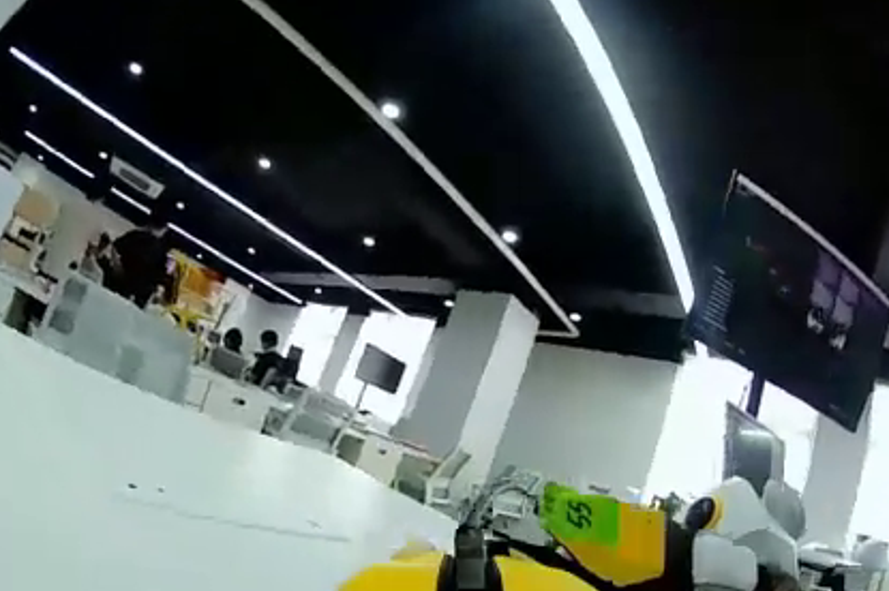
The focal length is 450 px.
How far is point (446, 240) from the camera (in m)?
4.54
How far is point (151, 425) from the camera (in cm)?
56.2
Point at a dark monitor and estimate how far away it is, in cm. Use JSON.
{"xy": [782, 307], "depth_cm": 75.2}
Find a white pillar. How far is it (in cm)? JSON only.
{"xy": [470, 388], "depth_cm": 444.0}
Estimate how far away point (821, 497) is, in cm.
305.3
